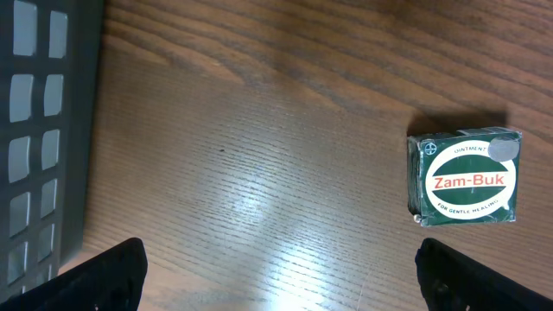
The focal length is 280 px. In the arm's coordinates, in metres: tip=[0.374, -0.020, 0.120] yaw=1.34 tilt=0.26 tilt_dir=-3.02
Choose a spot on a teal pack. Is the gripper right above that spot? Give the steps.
Teal pack: at (461, 162)
Going straight down, the gripper lands at: (291, 165)
Error right in the picture ≈ 0.112 m
Error up in the picture ≈ 0.012 m
Picture right, in the arm's axes = (cos(yaw), sin(yaw)) = (cos(1.34), sin(1.34)) = (0.229, 0.973)
Picture up, in the arm's axes = (-sin(yaw), cos(yaw)) = (-0.973, 0.229)
Move = error right × picture right + error up × picture up = 0.112 × (0.229, 0.973) + 0.012 × (-0.973, 0.229) = (0.014, 0.112) m
Target = tip + move = (0.374, -0.020) + (0.014, 0.112) = (0.388, 0.092) m
Distance to move = √(0.014² + 0.112²) = 0.113 m
Lined up (within 0.02 m)? 0.113 ≥ 0.02, so no
